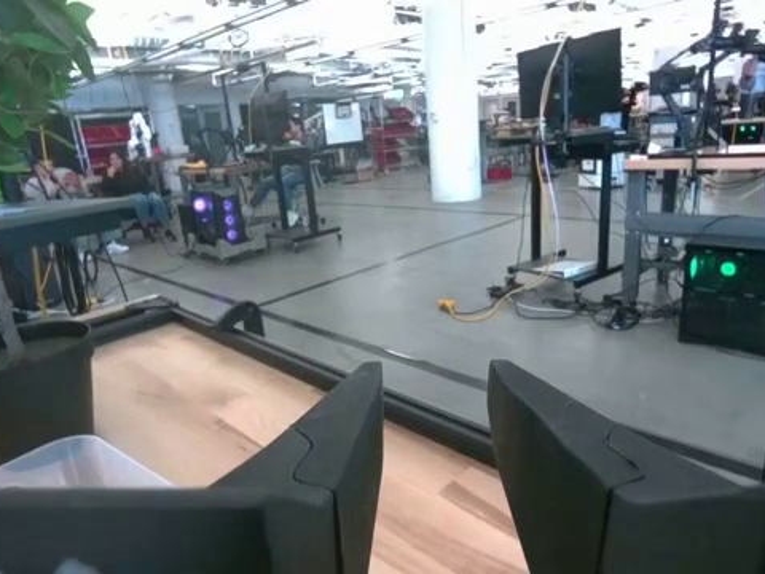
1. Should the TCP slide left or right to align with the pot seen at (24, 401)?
left
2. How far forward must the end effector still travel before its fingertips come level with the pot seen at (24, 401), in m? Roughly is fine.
0.25 m
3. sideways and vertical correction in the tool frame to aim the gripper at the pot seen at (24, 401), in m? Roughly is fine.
left: 0.30 m and down: 0.17 m
